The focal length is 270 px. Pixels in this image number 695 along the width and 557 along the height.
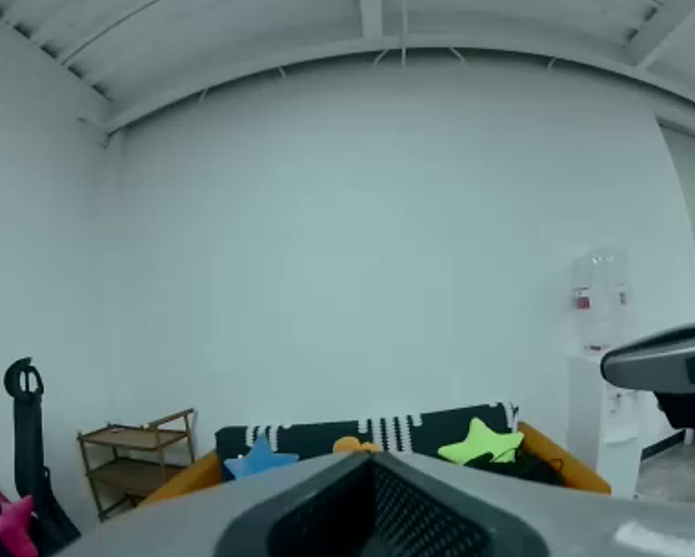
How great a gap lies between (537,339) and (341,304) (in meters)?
1.016

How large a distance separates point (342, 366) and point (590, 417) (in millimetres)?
1253

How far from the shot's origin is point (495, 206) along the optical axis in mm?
1305

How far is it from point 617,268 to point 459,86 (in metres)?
1.346

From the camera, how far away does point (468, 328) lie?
4.042 feet

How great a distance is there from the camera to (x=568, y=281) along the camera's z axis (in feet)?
3.937

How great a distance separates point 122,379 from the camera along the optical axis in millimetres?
1418

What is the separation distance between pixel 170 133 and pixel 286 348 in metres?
1.652

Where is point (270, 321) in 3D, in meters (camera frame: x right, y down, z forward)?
(-0.393, 0.211, 1.356)

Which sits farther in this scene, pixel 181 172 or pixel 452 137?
pixel 181 172

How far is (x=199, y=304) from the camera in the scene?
1.419 m

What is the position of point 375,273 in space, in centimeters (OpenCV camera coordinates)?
(13.6, -2.3, 132.6)

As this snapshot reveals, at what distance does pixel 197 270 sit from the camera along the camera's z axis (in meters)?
1.450

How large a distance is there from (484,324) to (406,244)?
0.552 meters

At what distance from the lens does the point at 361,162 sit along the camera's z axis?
1.424 m

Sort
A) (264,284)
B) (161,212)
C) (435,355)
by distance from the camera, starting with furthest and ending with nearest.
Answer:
(161,212)
(264,284)
(435,355)

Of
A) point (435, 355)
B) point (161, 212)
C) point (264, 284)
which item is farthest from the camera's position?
point (161, 212)

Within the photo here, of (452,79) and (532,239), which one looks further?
(452,79)

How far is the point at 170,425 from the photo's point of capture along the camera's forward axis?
1.295 meters

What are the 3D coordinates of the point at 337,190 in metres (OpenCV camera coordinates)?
(-0.054, -0.460, 1.416)

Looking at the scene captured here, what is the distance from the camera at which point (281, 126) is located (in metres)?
1.522

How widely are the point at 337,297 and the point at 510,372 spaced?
37.17 inches
